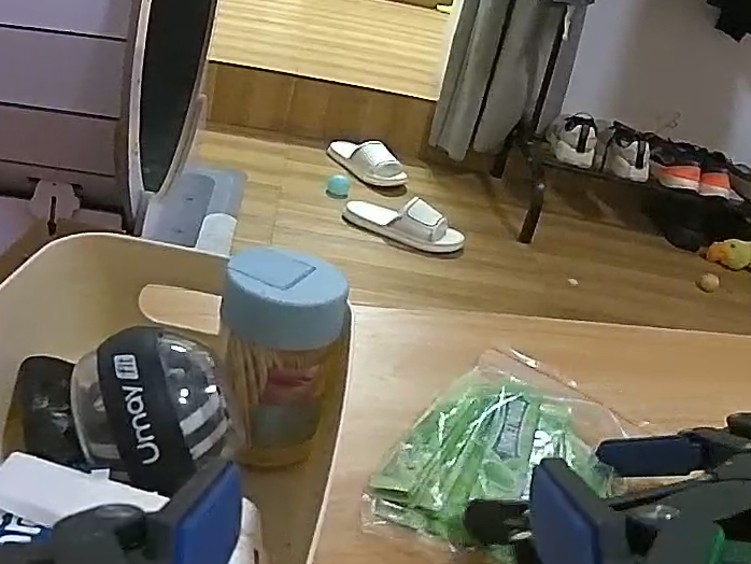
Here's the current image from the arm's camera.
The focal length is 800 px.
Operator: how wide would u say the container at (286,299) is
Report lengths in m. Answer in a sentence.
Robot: The real-world width of the container at (286,299) is close to 0.046 m.
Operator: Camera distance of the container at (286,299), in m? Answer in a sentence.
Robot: Along the camera's viewing axis, the container at (286,299) is 0.294 m out.
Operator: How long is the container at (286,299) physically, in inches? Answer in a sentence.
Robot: At full length, the container at (286,299) measures close to 3.4 in.
